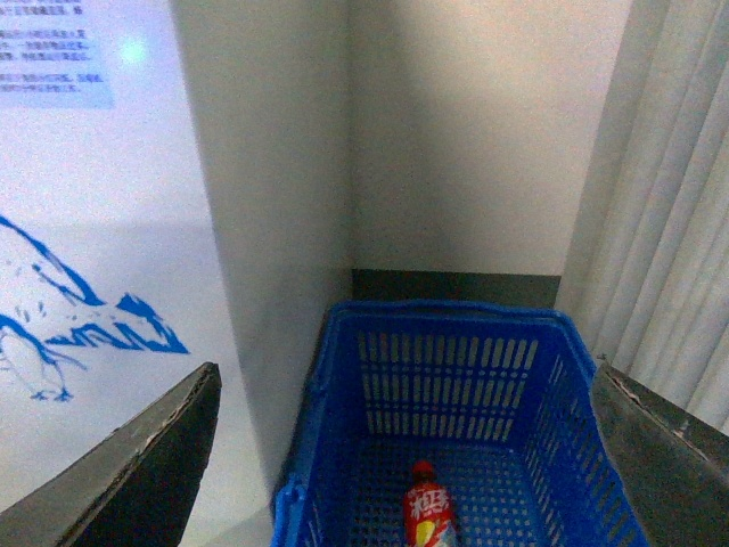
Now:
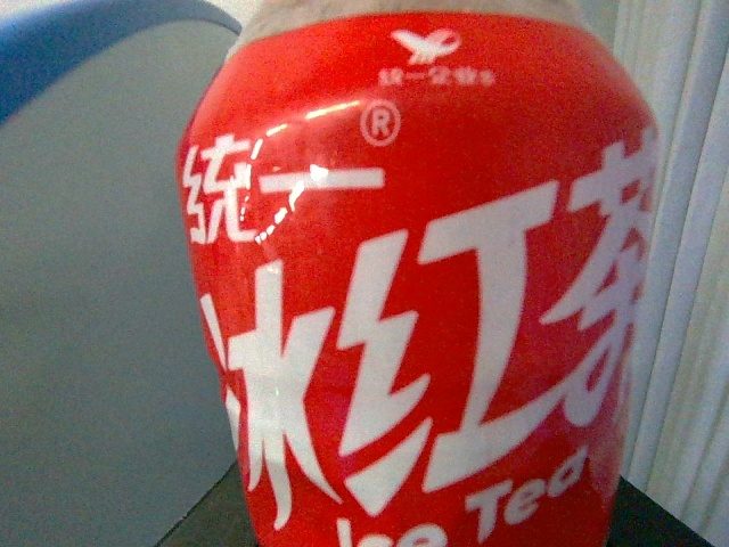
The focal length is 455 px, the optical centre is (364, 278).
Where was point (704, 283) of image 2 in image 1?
out of view
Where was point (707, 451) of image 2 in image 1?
out of view
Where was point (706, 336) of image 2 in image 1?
out of view
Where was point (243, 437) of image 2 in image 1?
moved
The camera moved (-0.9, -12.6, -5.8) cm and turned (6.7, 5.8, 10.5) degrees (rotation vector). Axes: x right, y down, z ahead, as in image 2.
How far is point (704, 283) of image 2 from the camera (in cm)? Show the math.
In image 1: out of view, so can't triangulate
Estimated depth ≈ 42.0 cm
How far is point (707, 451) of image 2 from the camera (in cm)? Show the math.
In image 1: out of view, so can't triangulate
Estimated depth ≈ 45.0 cm
